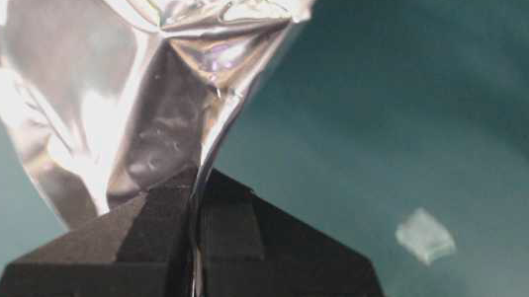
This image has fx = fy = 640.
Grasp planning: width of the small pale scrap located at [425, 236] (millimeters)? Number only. 15
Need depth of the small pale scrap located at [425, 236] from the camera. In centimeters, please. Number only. 18.4
